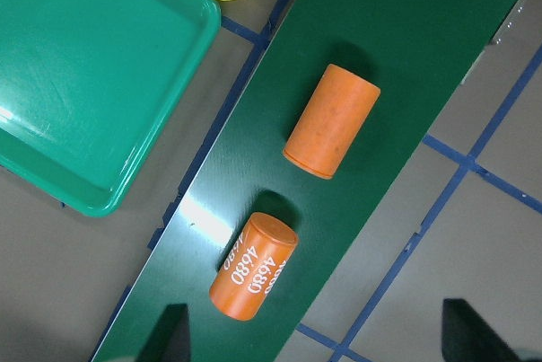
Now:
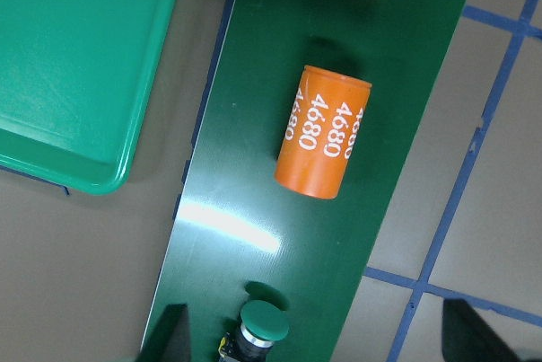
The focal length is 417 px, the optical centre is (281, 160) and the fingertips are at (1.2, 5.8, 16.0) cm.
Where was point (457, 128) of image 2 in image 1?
[398, 229]
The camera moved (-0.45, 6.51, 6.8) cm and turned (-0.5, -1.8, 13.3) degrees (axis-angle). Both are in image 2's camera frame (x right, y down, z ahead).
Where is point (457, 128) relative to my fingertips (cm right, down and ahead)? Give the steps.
In image 1: (398, 229)
Lens distortion: small
With the camera's turn undone = (398, 229) rotated by (0.5, 1.8, -13.3) degrees = (424, 195)
Parallax in y = 195 − 128 = 67 px
Pixels from centre = 195 − 160 = 35 px
Depth = (focal length × move down − pixels from centre × move ahead) ÷ parallax = (417 × 6.51 − 35 × 6.8) ÷ 67 = (2714.67 − 238) ÷ 67 = 2476.67 ÷ 67 = 37.0 cm
Right of the camera ≈ 15.5 cm
Down from the camera ≈ -2.7 cm
Offset = (right, down, depth) − fingertips = (15.5, -2.7, 37.0) − (1.2, 5.8, 16.0) = (14.3, -8.5, 21.0) cm
Between the fingers? no
